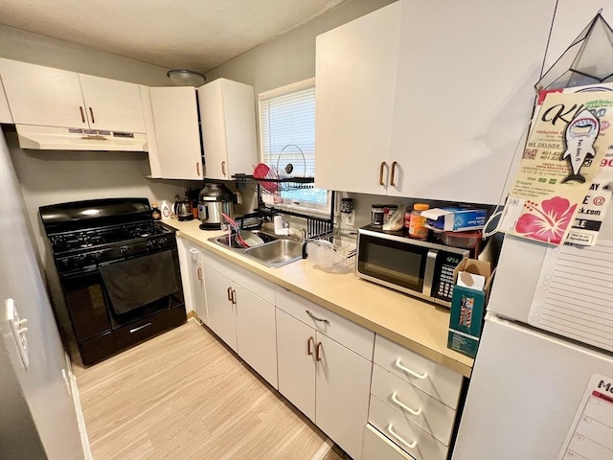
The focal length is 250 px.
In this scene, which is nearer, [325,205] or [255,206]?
[325,205]

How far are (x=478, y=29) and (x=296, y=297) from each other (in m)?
1.27

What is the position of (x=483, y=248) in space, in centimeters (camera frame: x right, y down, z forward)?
(71, 8, 101)

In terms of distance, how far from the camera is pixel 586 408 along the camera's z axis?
535 mm

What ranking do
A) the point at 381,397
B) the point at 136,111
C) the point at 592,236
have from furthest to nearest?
the point at 136,111 → the point at 381,397 → the point at 592,236

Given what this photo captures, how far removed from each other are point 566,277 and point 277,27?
2099mm

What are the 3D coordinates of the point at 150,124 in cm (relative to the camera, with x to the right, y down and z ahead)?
(-141, -96, 226)

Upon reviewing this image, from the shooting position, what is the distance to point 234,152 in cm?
215

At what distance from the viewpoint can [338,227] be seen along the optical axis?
1.77 meters

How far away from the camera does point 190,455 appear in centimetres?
135

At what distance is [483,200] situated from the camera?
896 mm

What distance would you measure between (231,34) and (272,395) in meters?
2.59

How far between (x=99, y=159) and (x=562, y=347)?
10.3ft

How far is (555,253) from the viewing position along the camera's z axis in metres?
0.53

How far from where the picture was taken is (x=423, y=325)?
94 centimetres

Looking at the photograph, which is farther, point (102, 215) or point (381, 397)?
point (102, 215)

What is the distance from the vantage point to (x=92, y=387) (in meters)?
1.74

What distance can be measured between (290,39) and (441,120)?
144 cm

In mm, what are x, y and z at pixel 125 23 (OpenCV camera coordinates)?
(-1227, -1403, 1702)

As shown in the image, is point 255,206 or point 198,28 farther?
point 255,206

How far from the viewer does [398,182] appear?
3.59ft

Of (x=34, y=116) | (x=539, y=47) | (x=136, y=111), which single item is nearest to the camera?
(x=539, y=47)

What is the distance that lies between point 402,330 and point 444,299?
250 mm
